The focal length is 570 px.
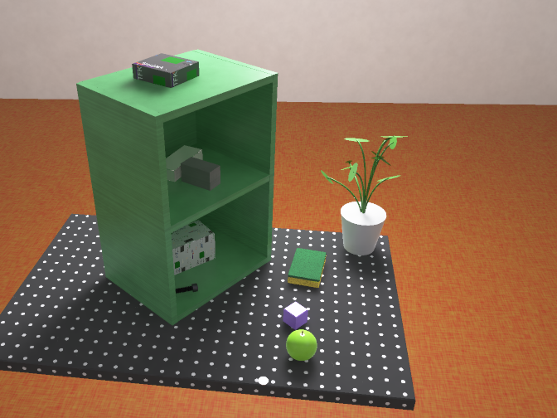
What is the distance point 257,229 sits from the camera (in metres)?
1.356

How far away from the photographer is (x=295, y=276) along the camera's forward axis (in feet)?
4.275

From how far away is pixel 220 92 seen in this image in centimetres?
104.6

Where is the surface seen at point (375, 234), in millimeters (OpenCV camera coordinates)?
(231, 61, 1386)

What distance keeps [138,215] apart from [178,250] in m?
0.198

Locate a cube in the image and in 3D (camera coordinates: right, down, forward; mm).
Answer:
(295, 315), at (34, 218, 1174)

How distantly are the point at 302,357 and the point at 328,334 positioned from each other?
111 mm

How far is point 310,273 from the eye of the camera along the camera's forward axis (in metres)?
1.314

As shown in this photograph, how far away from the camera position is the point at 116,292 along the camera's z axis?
1.265 meters

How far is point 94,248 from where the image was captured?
1402mm

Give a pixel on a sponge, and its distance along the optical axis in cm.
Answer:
(307, 268), 133.0 cm

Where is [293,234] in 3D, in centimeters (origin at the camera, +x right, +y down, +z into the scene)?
(3.7, 6.6, 149.0)

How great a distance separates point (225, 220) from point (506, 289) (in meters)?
1.796

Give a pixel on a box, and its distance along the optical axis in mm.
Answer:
[192, 246], 1298 mm

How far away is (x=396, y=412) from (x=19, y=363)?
1442mm

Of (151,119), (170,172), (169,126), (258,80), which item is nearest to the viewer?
(151,119)

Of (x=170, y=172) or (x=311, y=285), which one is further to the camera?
(x=311, y=285)

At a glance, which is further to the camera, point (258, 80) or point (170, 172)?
point (170, 172)

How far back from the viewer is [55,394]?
2083 millimetres

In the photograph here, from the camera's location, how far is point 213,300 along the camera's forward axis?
1.256 metres
